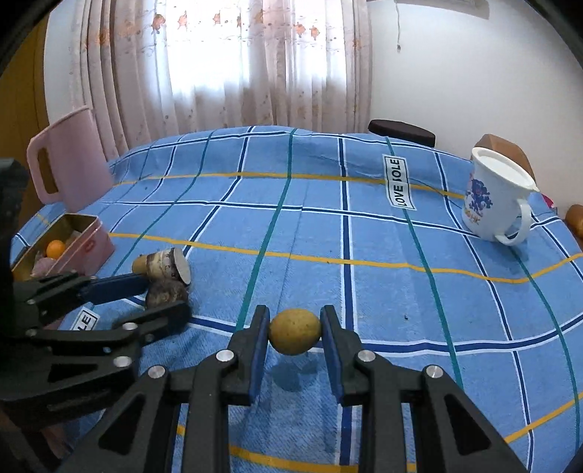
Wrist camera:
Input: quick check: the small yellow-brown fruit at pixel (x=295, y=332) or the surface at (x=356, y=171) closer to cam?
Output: small yellow-brown fruit at pixel (x=295, y=332)
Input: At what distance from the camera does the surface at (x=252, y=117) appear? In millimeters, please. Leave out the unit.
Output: 1263
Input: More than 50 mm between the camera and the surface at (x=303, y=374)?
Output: yes
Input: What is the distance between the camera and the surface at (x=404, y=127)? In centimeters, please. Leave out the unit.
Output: 165.9
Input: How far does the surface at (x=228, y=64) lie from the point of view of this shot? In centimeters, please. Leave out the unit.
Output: 97.6
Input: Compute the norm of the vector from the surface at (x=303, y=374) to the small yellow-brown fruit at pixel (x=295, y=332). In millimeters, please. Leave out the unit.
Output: 41
